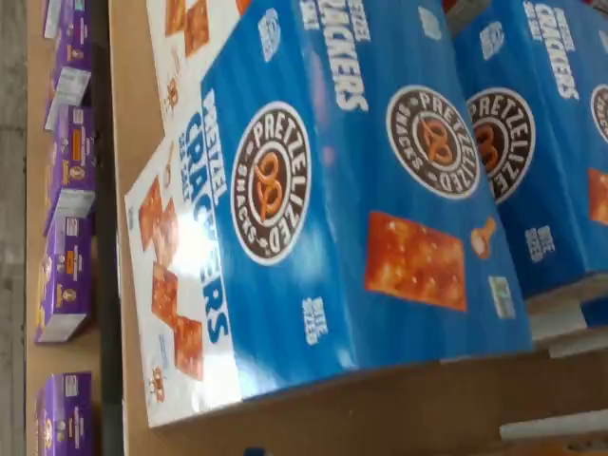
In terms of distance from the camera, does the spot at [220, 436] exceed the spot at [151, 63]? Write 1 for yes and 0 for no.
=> 0
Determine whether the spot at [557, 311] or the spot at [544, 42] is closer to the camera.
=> spot at [544, 42]
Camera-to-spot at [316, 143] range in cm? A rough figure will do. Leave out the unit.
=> 18
